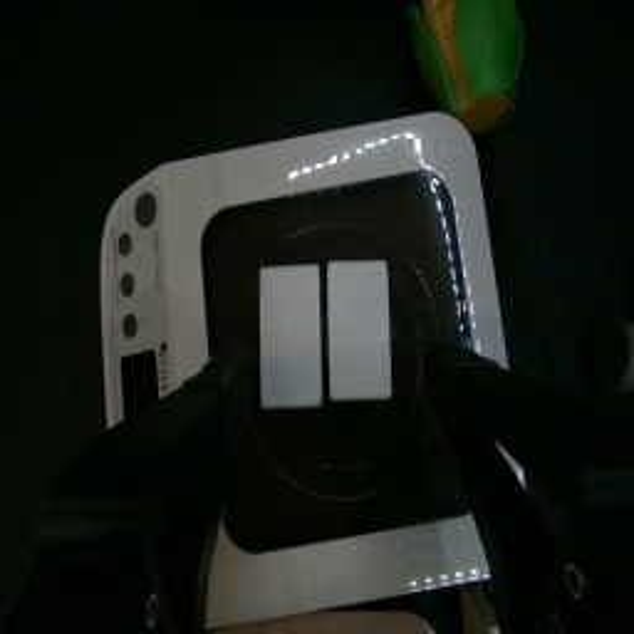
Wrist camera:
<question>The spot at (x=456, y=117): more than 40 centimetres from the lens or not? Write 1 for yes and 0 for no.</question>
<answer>0</answer>
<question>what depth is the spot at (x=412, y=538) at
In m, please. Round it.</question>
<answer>0.17</answer>
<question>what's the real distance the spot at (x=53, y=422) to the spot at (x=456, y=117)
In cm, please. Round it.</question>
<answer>23</answer>
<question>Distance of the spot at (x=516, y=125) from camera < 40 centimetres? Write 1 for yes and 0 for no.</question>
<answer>1</answer>
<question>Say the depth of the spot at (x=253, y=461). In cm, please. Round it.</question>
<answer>17</answer>
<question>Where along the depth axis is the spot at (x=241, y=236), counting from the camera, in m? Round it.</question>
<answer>0.18</answer>
